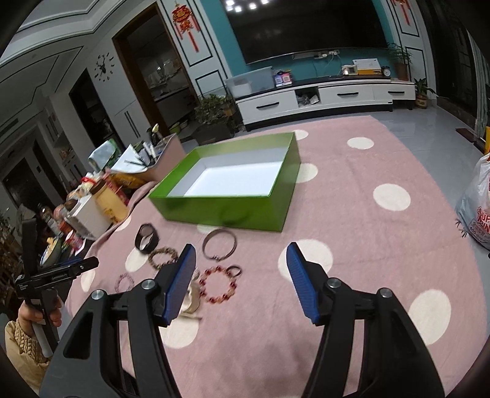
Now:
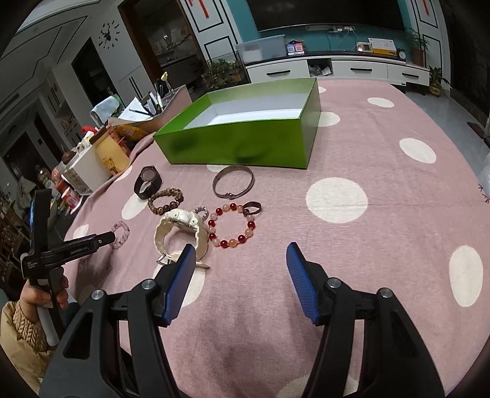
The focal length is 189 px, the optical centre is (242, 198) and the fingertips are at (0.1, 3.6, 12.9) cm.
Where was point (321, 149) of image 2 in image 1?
[297, 209]
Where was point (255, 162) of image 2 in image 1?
[237, 225]
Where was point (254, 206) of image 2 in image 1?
[236, 268]
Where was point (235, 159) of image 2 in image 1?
[221, 222]
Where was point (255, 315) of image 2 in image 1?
[239, 355]
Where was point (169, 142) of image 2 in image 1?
[163, 201]
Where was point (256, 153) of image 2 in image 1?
[238, 217]
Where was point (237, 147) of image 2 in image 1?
[222, 211]
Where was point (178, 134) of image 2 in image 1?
[169, 199]
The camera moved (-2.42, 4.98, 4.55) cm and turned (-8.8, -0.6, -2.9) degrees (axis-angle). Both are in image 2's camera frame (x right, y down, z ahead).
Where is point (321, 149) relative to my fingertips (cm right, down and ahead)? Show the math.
In image 1: (297, 209)
Lens distortion: too large to triangulate
Estimated depth ≈ 25.7 cm
Right of the camera ≈ 11.8 cm
Down from the camera ≈ -7.3 cm
From the fingertips = (right, down, depth) - fingertips = (11.8, -7.3, 25.7) - (0.1, 3.6, 12.9) = (11.7, -10.9, 12.8) cm
Between the fingers? no
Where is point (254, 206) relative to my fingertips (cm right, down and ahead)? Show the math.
In image 1: (236, 268)
Lens distortion: too large to triangulate
Estimated depth ≈ 22.3 cm
Right of the camera = (x - centre x) * depth / focal length = (254 - 242) * 22.3 / 189 = 1.4 cm
Down from the camera = (y - centre y) * depth / focal length = (206 - 198) * 22.3 / 189 = 0.9 cm
From the fingertips = (right, down, depth) - fingertips = (1.4, 0.9, 22.3) - (0.1, 3.6, 12.9) = (1.3, -2.7, 9.4) cm
Between the fingers? no
